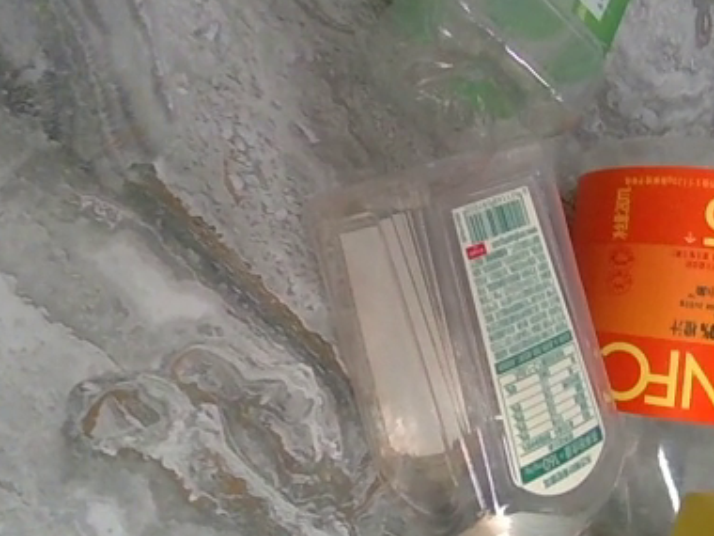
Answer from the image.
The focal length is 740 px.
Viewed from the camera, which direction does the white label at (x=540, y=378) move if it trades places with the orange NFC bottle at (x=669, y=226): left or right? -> Right.
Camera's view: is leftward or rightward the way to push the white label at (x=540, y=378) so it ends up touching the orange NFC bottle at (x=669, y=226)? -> Rightward.
